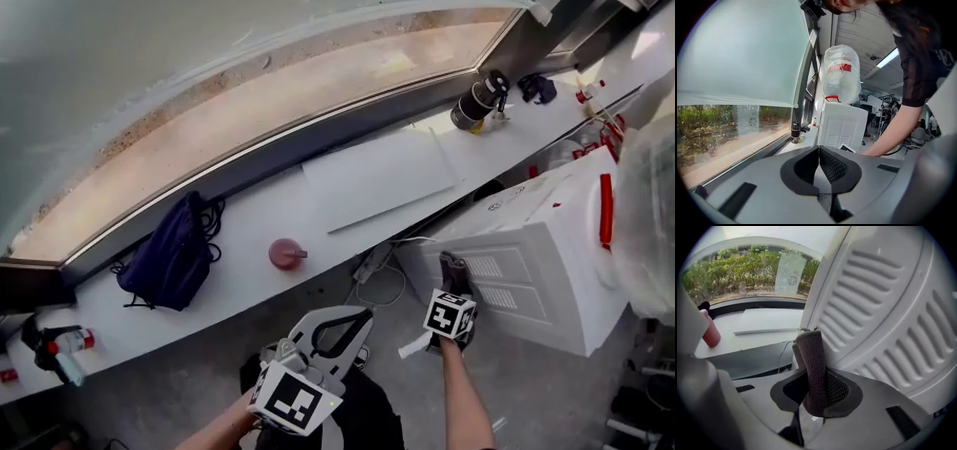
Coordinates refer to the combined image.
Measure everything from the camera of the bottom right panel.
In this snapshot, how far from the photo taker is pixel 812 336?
3.85 inches

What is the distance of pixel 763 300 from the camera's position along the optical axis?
0.306m

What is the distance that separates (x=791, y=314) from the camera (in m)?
0.383

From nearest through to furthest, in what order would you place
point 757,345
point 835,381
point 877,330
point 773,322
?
point 877,330
point 835,381
point 757,345
point 773,322

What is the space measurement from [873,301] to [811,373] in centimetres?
12.0

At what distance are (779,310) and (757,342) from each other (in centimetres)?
24.3

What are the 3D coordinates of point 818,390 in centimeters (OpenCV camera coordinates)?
(0.2, 8.9, 9.1)

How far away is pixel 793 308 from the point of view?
0.456 meters

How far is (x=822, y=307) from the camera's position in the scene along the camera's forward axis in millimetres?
94

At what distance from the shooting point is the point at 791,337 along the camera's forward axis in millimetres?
286

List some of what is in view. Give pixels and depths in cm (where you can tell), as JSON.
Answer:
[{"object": "folded brown cloth", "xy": [812, 366], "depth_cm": 9.5}, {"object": "white water dispenser", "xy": [887, 313]}]

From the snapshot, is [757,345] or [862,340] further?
[757,345]

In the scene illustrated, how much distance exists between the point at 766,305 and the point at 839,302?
441mm

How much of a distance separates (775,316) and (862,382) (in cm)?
40.6

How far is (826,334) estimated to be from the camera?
0.317 feet

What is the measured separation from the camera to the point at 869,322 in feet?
0.179

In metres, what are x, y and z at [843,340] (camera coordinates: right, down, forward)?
(0.032, 0.005, 0.080)

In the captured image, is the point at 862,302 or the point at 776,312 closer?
the point at 862,302
